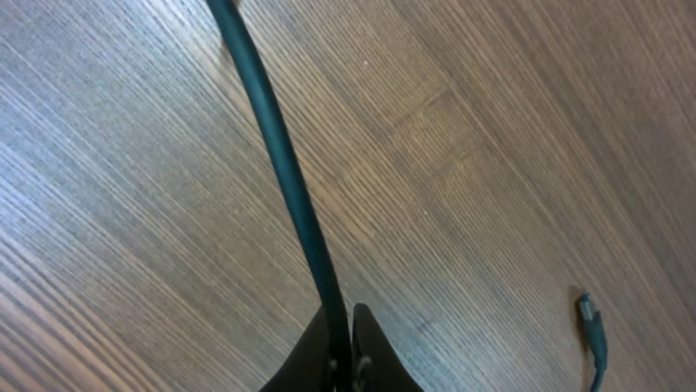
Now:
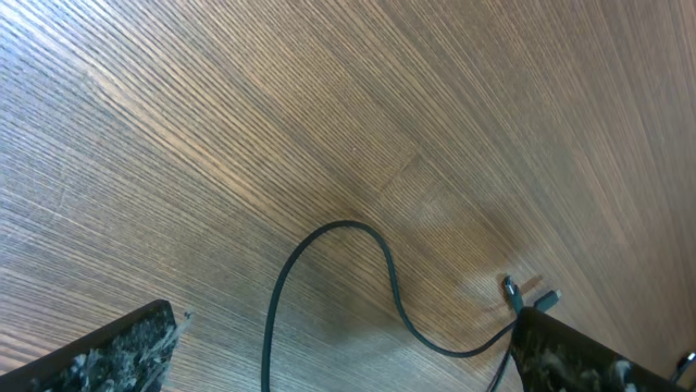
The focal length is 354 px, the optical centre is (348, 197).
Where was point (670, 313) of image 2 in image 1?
out of view
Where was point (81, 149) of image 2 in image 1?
out of view
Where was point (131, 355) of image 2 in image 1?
on the gripper
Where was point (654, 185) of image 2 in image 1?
out of view
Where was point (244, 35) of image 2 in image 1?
out of view
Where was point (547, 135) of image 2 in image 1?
[639, 110]
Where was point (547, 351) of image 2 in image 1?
on the gripper
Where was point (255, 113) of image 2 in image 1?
out of view
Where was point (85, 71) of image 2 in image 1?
out of view
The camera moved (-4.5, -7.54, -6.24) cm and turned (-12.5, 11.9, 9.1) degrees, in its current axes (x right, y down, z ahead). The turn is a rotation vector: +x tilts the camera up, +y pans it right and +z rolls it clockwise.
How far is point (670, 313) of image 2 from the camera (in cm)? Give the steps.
In image 1: out of view, so can't triangulate
Depth by eye ≈ 48.8 cm
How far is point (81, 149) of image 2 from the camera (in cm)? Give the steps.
In image 1: out of view, so can't triangulate
Depth by eye ≈ 16.8 cm
